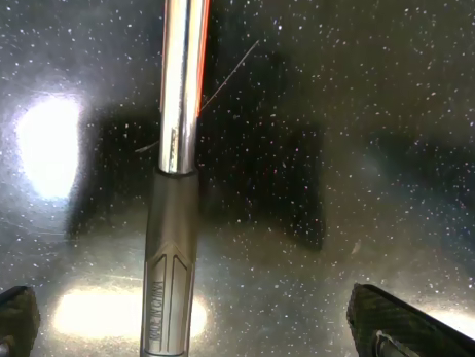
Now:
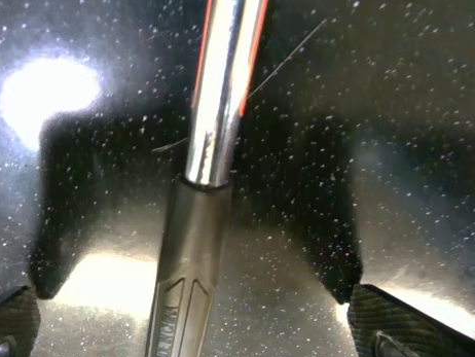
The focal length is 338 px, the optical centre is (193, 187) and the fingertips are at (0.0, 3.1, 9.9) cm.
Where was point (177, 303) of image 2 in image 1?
[162, 278]
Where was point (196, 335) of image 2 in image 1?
[182, 309]
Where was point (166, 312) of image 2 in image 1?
[154, 287]
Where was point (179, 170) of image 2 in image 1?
[155, 164]
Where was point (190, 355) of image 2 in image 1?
[179, 329]
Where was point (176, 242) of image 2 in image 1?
[156, 224]
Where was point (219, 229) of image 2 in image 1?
[191, 213]
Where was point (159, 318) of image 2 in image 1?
[149, 293]
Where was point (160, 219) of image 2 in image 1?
[146, 209]
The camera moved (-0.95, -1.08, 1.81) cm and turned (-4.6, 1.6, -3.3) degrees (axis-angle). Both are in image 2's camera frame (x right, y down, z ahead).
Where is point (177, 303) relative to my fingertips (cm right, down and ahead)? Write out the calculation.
Same point in image 1: (162, 278)
Lens distortion: small
Without the rotation = (162, 278) rotated by (4.6, -1.6, 3.3) degrees = (149, 248)
Disparity in y = 248 - 303 = -55 px
Pixels from centre = 248 - 187 = 61 px
Depth = (focal length × move down - pixels from centre × move ahead) / disparity = (338 × (-1.08) - 61 × 1.81) / (-55) = (-365.04 - 110.41) / (-55) = -475.45 / (-55) = 8.6 cm
Right of the camera = (x - centre x) × depth / focal length = (177 - 193) × 8.6 / 338 = -0.4 cm
Down from the camera = (y - centre y) × depth / focal length = (303 - 187) × 8.6 / 338 = 3.0 cm
Offset = (right, down, depth) - fingertips = (-0.4, 3.0, 8.6) - (0.0, 3.1, 9.9) = (-0.4, -0.1, -1.3) cm
Would the fingertips close on that exact spot? yes
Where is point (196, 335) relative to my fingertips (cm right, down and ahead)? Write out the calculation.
Same point in image 1: (182, 309)
Lens distortion: small
Without the rotation = (182, 309) rotated by (4.6, -1.6, 3.3) degrees = (167, 278)
Disparity in y = 278 - 335 = -57 px
Pixels from centre = 278 - 187 = 91 px
Depth = (focal length × move down - pixels from centre × move ahead) / disparity = (338 × (-1.08) - 91 × 1.81) / (-57) = (-365.04 - 164.71) / (-57) = -529.75 / (-57) = 9.3 cm
Right of the camera = (x - centre x) × depth / focal length = (196 - 193) × 9.3 / 338 = 0.1 cm
Down from the camera = (y - centre y) × depth / focal length = (335 - 187) × 9.3 / 338 = 4.1 cm
Offset = (right, down, depth) - fingertips = (0.1, 4.1, 9.3) - (0.0, 3.1, 9.9) = (0.1, 1.0, -0.6) cm
Would the fingertips close on that exact spot? yes
